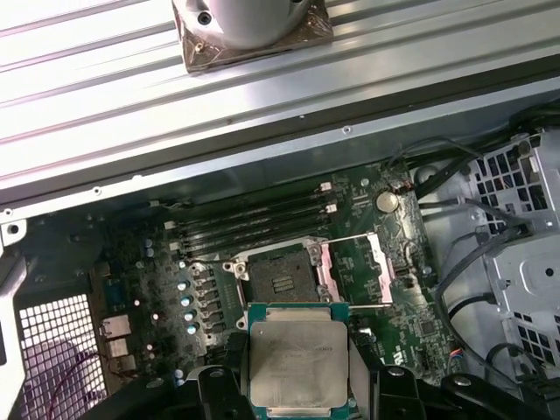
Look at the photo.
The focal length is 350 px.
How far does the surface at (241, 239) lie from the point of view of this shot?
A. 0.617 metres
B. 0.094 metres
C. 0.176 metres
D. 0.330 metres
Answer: D. 0.330 metres
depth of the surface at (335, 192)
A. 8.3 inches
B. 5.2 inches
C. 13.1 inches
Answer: C. 13.1 inches
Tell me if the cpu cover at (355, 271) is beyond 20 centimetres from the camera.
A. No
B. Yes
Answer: B. Yes
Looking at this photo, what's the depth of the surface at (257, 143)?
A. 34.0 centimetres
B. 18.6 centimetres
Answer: B. 18.6 centimetres
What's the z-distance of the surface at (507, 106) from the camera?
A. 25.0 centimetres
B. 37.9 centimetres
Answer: A. 25.0 centimetres
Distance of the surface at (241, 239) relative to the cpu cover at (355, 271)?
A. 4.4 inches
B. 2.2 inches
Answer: A. 4.4 inches
